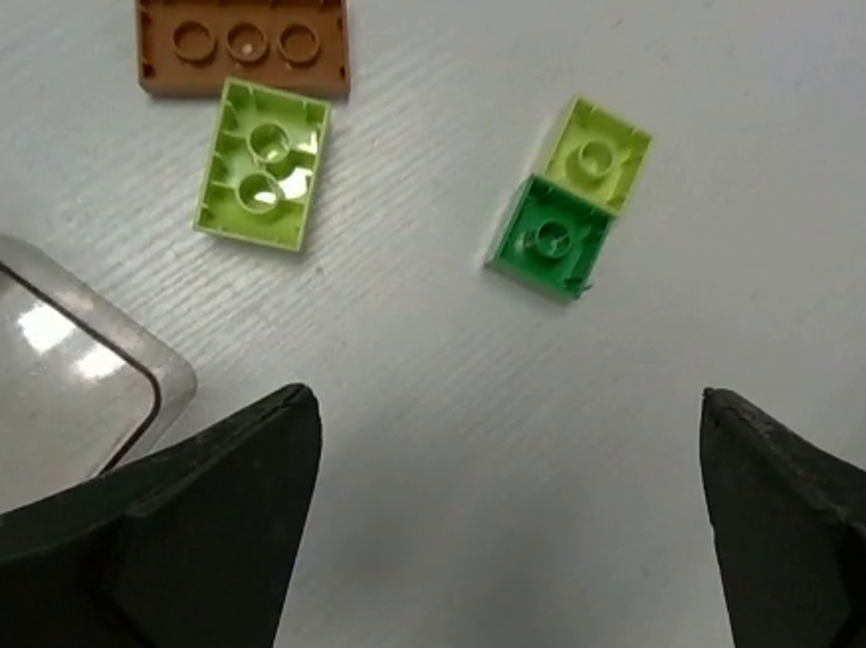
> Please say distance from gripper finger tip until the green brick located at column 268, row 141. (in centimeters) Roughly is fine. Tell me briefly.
14 centimeters in a straight line.
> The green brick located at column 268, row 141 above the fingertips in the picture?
Yes.
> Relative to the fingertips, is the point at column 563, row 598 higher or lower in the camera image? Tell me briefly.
In the camera image, the point at column 563, row 598 appears lower than the fingertips.
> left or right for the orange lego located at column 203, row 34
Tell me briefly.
Should be left.
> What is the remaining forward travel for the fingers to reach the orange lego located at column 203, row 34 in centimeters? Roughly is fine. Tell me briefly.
It's 14 centimeters.
